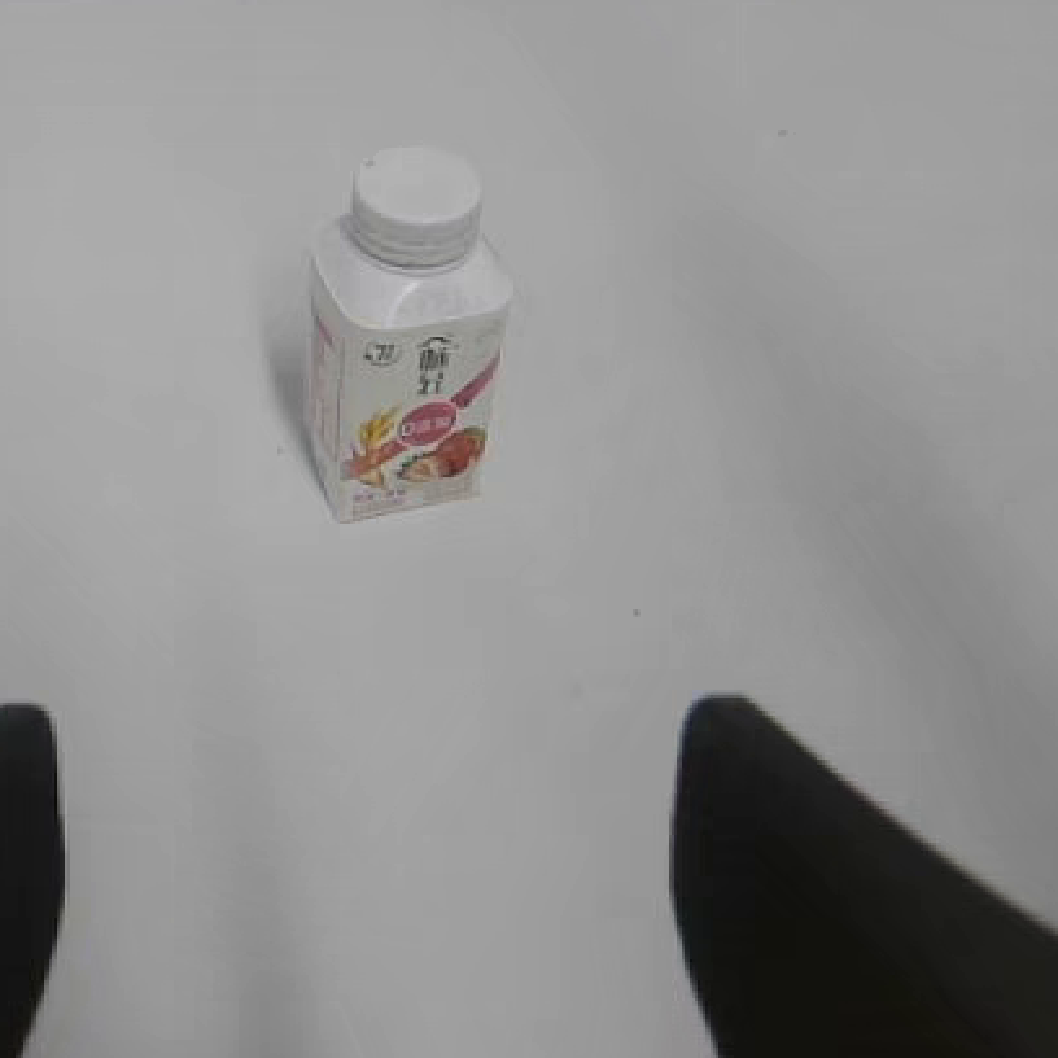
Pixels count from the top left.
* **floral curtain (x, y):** Floral curtain not found.
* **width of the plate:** Not found.
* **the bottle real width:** 57mm.
